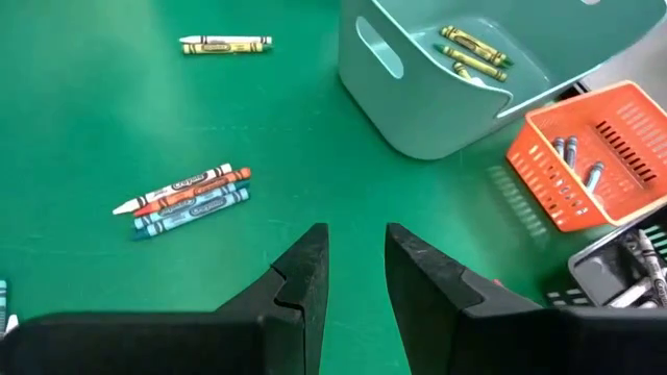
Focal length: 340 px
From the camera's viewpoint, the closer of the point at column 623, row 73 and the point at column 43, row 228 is the point at column 43, row 228.
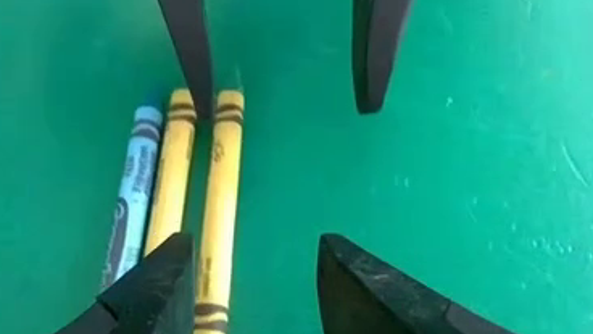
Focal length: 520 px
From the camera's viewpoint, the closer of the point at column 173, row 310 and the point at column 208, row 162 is the point at column 173, row 310.
